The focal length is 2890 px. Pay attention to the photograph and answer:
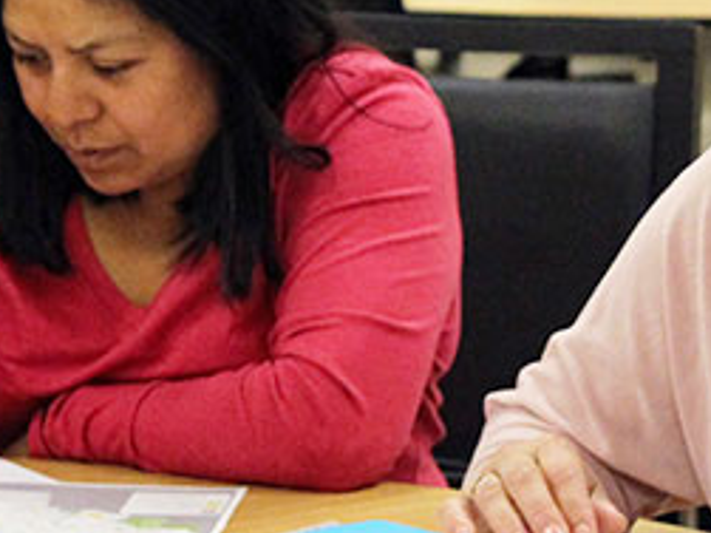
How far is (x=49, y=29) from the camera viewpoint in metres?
2.06

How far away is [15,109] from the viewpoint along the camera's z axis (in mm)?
2144

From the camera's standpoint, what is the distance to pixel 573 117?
234 centimetres

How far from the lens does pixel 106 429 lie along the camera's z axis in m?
2.02

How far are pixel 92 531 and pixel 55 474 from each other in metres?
0.18

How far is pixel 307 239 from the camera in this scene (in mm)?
2092

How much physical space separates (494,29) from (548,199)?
158mm

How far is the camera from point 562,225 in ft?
7.76

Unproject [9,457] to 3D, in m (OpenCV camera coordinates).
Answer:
(-0.25, 0.14, 2.09)

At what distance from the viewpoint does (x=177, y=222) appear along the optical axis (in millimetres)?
2152

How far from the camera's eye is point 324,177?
2.11 metres

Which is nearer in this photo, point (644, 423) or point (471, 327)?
point (644, 423)

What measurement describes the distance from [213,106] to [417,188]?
16cm

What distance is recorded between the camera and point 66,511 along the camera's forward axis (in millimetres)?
1876

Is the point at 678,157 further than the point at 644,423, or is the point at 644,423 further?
the point at 678,157

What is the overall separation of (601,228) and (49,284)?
1.55 feet

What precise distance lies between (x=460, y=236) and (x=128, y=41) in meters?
0.30

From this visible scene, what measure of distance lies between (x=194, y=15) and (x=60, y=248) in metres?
0.20

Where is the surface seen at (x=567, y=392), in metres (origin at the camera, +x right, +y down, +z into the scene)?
(0.14, 0.08, 1.88)

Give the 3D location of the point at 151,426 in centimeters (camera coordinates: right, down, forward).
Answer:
(-14, 11, 200)
